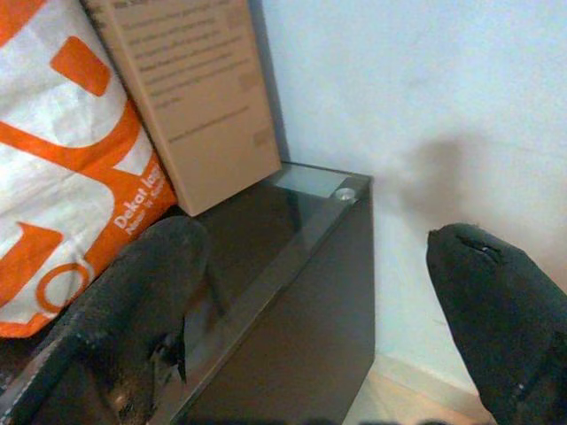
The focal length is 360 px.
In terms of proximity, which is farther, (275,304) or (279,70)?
(279,70)

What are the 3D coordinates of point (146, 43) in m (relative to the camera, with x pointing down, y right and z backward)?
(-0.185, -0.154, -0.394)

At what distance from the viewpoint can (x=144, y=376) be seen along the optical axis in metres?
0.067

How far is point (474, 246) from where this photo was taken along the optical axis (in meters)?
0.085

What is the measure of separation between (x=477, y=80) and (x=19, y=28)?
472 millimetres

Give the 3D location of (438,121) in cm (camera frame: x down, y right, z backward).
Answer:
(-11.8, 19.8, -47.2)

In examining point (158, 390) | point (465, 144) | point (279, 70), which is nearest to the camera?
point (158, 390)

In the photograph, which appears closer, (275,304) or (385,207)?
(275,304)

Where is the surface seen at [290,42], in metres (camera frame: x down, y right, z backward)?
(-0.239, 0.004, -0.509)

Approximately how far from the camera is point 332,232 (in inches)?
18.66

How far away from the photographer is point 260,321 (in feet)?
1.236

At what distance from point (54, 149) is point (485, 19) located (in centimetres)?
47.2

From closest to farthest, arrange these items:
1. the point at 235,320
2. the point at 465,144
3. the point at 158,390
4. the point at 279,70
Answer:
the point at 158,390 < the point at 235,320 < the point at 465,144 < the point at 279,70

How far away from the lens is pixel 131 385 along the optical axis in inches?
2.51

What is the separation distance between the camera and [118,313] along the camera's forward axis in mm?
62

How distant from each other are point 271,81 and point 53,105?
310 millimetres

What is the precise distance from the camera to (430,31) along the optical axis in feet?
1.379

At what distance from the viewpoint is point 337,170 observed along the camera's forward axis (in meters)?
0.592

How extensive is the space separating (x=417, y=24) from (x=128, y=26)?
32.5cm

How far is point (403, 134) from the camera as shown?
1.652ft

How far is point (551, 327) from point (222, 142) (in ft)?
1.555

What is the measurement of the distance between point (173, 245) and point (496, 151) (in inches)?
18.92
